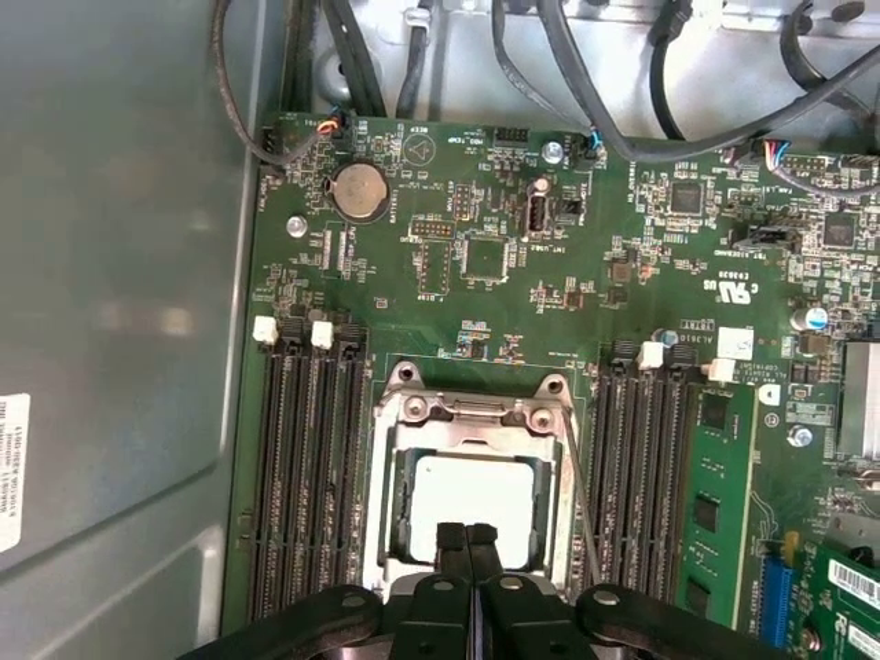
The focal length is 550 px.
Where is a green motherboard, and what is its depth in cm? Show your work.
Position in the image: (697, 294)
Endpoints: (243, 372), (840, 398)
Apparent span = sqrt((840 - 243)^2 + (398 - 372)^2) = 598 px
True span: about 22.5 cm
Distance = focal length * true span / apparent span = 550 * 22.5 / 598 = 20.7 cm
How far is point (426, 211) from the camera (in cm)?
20.7
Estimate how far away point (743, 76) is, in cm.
21.9
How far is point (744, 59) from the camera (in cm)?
21.9
